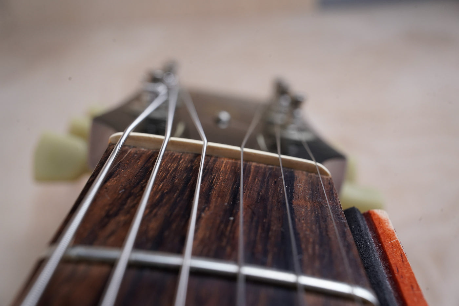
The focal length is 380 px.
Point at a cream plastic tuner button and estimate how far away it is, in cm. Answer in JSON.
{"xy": [60, 157], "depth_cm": 12.2}
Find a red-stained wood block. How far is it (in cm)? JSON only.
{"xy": [394, 258], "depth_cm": 6.1}
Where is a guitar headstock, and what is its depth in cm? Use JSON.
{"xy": [225, 122], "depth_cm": 9.7}
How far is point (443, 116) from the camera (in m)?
0.17
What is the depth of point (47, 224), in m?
0.13
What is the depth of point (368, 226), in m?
0.07
